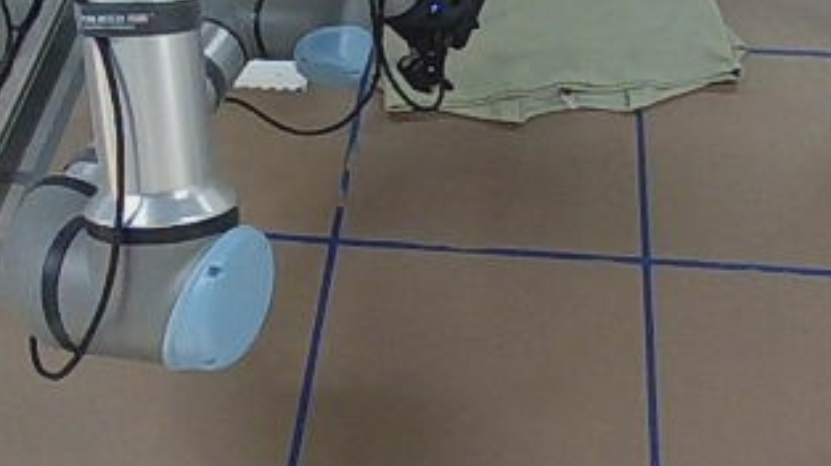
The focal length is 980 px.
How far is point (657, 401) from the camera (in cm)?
112.3
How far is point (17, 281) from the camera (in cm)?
76.6
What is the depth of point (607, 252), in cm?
124.5
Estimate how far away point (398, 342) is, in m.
1.164
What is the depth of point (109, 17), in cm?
67.1
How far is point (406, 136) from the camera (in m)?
1.355
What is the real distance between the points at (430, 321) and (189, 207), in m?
0.497
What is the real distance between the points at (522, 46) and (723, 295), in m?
0.495
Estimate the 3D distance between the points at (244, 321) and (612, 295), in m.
0.559
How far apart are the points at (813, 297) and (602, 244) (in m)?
0.268
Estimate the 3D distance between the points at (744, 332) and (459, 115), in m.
0.497
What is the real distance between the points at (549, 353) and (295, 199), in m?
0.402
